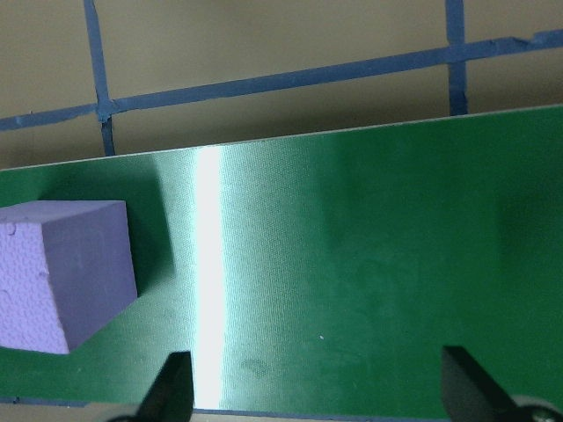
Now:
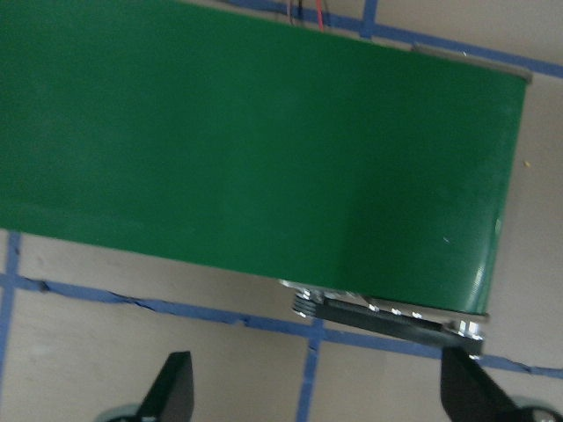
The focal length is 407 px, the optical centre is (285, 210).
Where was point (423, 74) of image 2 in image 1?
out of view
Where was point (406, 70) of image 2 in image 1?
out of view
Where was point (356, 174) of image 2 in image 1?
out of view
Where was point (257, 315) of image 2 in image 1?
out of view
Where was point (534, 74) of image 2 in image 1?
out of view
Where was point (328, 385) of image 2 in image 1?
out of view
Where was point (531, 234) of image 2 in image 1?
out of view
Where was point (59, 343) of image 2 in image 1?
out of view
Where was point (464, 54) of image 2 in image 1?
out of view
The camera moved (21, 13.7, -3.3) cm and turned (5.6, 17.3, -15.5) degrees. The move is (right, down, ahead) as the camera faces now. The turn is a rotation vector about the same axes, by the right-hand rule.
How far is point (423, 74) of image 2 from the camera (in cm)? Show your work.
Same point in image 1: out of view, so can't triangulate
Depth by eye ~ 25.1 cm
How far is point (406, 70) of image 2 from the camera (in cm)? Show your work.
Same point in image 1: out of view, so can't triangulate
Depth by eye ~ 25.1 cm
